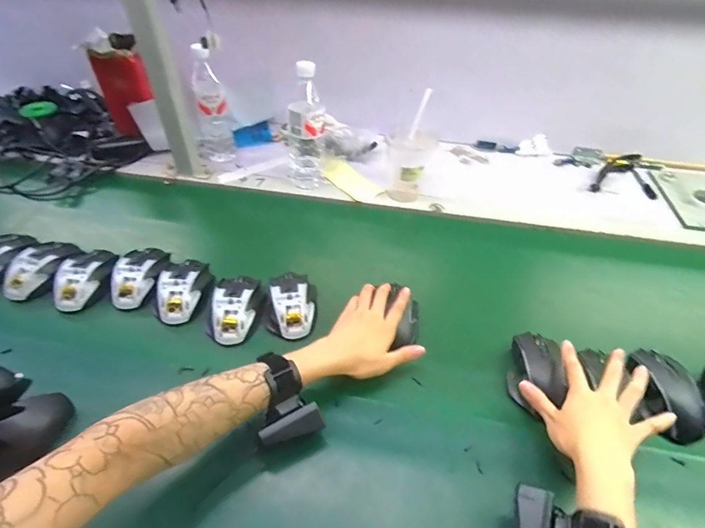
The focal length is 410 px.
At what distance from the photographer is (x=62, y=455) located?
31.9 centimetres

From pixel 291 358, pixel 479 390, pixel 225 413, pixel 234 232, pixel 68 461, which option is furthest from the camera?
pixel 234 232

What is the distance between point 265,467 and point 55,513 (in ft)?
0.65

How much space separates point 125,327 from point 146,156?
1.537 ft

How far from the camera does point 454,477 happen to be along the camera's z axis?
0.45 metres

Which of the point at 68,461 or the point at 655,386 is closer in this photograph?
the point at 68,461

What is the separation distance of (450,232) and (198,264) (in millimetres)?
438

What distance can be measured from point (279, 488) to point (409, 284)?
1.471ft

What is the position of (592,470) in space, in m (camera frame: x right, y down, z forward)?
(0.219, 0.188, 0.377)

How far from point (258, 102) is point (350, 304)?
0.62m

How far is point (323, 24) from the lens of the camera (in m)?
0.81

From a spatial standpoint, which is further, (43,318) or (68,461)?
(43,318)

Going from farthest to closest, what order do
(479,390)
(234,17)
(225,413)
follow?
(234,17) > (479,390) > (225,413)

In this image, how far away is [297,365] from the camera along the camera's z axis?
1.467 ft

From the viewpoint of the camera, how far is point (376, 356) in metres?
0.50

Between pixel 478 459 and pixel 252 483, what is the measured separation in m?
0.24

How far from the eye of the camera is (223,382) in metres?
0.41

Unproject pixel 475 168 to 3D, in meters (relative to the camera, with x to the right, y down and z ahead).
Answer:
(0.273, -0.211, 0.915)

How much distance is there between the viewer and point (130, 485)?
1.168 feet

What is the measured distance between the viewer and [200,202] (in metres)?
0.83

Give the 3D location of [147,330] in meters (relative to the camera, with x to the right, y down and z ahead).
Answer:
(-0.288, 0.094, 0.582)

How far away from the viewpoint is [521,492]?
377mm
